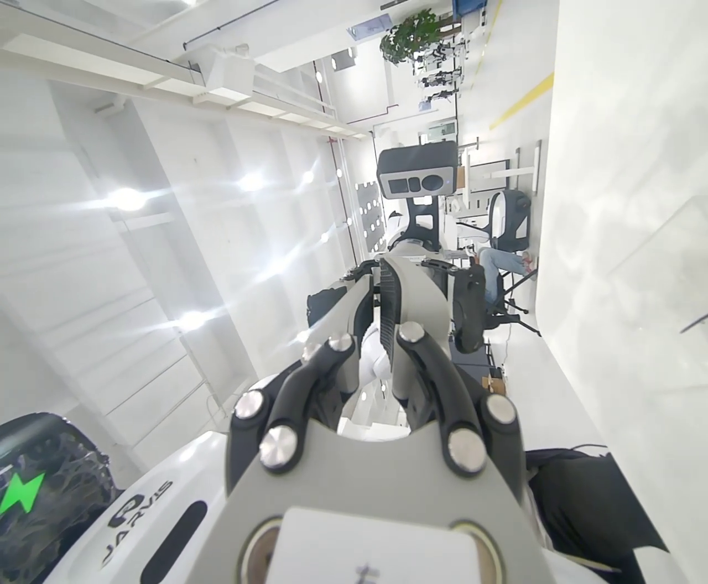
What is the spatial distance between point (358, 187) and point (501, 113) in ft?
13.20

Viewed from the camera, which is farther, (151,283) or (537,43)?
(151,283)

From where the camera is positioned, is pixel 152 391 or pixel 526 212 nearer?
pixel 526 212

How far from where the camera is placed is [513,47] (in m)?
2.80

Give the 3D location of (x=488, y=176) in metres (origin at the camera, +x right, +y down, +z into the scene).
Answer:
(1.203, -1.032, 2.611)

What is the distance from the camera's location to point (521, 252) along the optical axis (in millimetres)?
2681

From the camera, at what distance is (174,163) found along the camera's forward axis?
3.72 m

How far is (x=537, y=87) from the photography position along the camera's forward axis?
2196 mm

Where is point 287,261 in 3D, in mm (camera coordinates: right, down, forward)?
(-1821, -233, 5135)

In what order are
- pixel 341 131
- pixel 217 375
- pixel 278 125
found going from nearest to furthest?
pixel 217 375 < pixel 278 125 < pixel 341 131

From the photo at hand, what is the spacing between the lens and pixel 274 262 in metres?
4.88

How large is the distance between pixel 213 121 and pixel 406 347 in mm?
5686

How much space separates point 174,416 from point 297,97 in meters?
6.29

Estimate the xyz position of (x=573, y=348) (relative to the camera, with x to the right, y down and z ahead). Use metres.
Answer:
(0.278, 0.106, 0.345)

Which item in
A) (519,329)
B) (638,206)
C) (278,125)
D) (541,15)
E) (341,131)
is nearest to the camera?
(638,206)

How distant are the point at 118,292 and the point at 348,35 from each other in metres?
5.42

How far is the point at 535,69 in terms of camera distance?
222.1 centimetres

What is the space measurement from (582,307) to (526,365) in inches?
119.44

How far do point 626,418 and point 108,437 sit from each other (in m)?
4.89

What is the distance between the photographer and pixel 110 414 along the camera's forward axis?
300.3 centimetres

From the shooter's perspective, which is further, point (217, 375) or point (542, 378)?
point (217, 375)

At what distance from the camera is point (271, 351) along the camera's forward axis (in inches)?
183.18

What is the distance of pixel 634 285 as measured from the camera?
0.23 metres
